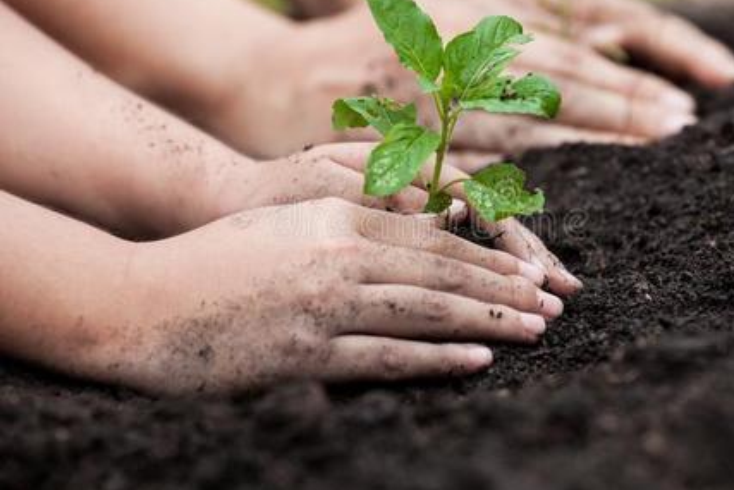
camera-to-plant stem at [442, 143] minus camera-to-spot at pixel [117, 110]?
Around -90 millimeters
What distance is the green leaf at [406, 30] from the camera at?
Around 550 millimeters
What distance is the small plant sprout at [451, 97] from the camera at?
Around 557 millimeters
